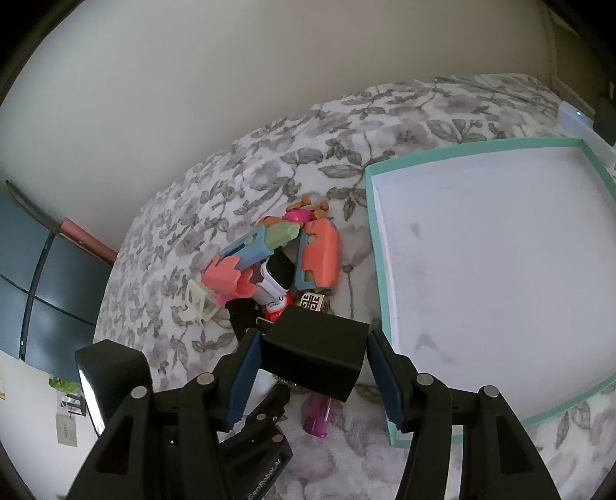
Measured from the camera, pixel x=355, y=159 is 26.5 cm away.
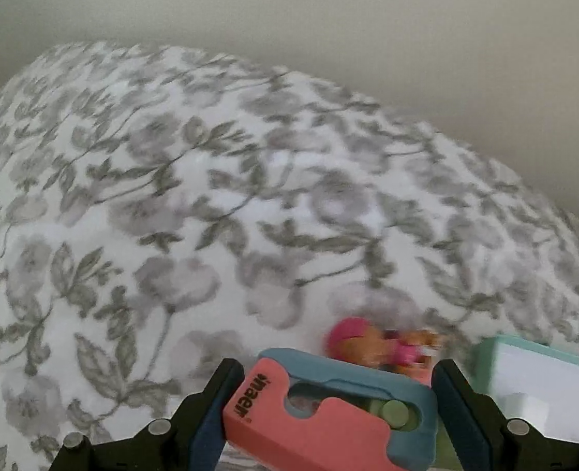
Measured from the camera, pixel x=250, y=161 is 30.2 cm away.
